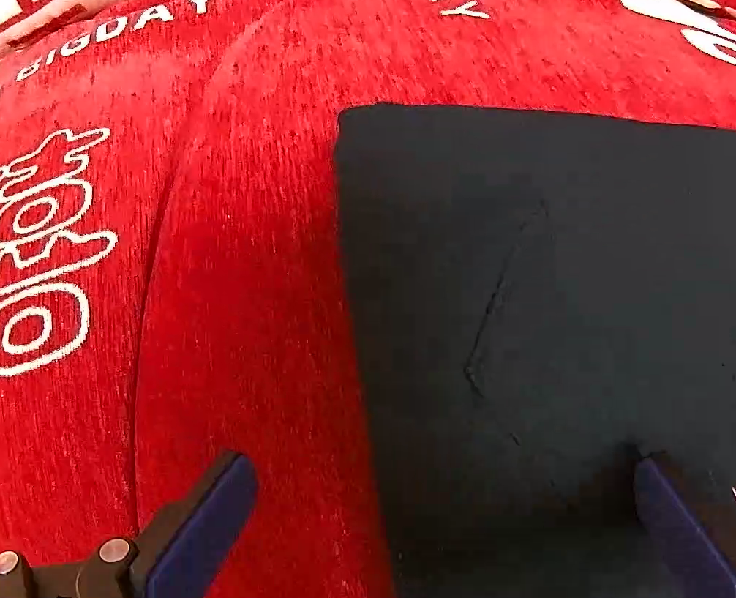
<question>Determine whether the spot at pixel (187, 427) is positioned farther from the camera than the spot at pixel (670, 297).</question>
<answer>Yes.</answer>
<question>What's the distance to the spot at pixel (449, 219) from the camera position?</question>
<answer>11.8 cm.</answer>
<question>Work out whether the spot at pixel (226, 364) or the spot at pixel (731, 522) is the more distant one.</question>
<answer>The spot at pixel (226, 364).</answer>
<question>Estimate depth: the spot at pixel (276, 66).</question>
<answer>26.0 cm.</answer>
<question>Give me the range from the camera to the spot at pixel (151, 85).</question>
<answer>27.6 cm.</answer>
<question>How far apart, point to point, are the spot at pixel (151, 85) and the spot at pixel (226, 364)?</question>
<answer>23.1 cm.</answer>
<question>Measure the straight-line distance from the spot at pixel (276, 66) to the spot at pixel (449, 219).</question>
<answer>20.9 cm.</answer>
